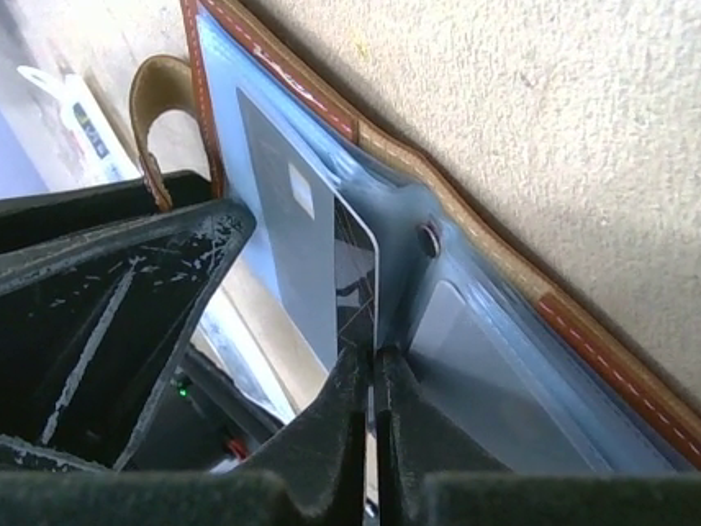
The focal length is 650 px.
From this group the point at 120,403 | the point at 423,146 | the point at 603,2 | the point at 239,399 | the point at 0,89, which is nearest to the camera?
the point at 603,2

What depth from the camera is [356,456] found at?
8.3 cm

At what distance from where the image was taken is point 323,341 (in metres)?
0.18

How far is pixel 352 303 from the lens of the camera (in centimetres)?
14.6

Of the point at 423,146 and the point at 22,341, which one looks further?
the point at 22,341

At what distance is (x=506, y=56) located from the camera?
3.44 inches

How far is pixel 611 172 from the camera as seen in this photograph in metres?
0.08

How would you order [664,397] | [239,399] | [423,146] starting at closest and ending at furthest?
[664,397] → [423,146] → [239,399]

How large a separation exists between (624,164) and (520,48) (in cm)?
2.1

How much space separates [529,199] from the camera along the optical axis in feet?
0.32

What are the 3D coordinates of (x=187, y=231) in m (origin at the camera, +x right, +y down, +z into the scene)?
(-0.043, -0.008, 0.172)

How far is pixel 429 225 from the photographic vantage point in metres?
0.12

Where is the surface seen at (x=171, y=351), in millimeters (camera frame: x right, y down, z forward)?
(-49, 24, 176)

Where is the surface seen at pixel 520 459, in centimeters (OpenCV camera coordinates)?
(3.3, 3.8, 12.1)

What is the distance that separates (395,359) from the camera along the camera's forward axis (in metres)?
0.13

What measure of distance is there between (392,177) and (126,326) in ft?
0.30

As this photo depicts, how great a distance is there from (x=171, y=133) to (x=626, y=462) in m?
0.18

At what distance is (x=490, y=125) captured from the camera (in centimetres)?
9.7

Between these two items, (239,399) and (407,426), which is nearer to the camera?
(407,426)

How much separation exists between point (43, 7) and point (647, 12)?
0.25m

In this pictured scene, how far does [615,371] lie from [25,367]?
0.446 ft

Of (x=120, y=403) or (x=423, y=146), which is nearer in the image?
(x=423, y=146)

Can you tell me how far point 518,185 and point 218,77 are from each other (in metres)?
0.08
